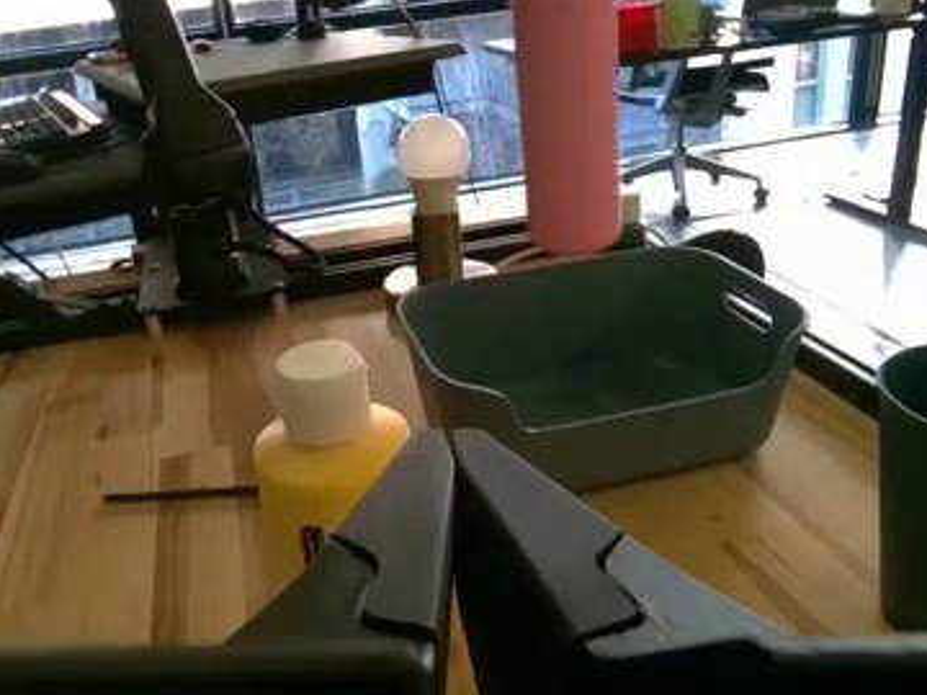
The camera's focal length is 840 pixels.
Input: Gripper fixed: must the pink bottle at (562, 3) move left to align with it?
(a) Yes (b) No
Output: a
Input: In this photo, which way must the small yellow bottle at (323, 454) travel vertically to reach the pink bottle at (562, 3): up or down?
(a) down (b) up
Output: b
Input: Getting the pink bottle at (562, 3) to the small yellow bottle at (323, 454) means moving it which way on screen, right or left?
(a) right (b) left
Output: b
